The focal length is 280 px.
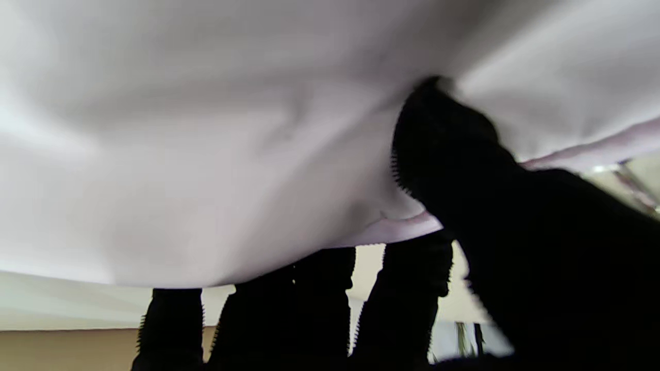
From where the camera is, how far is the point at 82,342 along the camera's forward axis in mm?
253

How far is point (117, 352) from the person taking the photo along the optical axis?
26.8 cm

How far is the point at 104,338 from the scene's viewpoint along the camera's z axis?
26.6 centimetres

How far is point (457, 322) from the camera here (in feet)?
2.83

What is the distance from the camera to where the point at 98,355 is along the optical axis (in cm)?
25.7

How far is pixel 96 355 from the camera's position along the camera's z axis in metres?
0.26

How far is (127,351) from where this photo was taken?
0.27 meters

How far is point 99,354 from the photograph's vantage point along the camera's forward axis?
258 millimetres
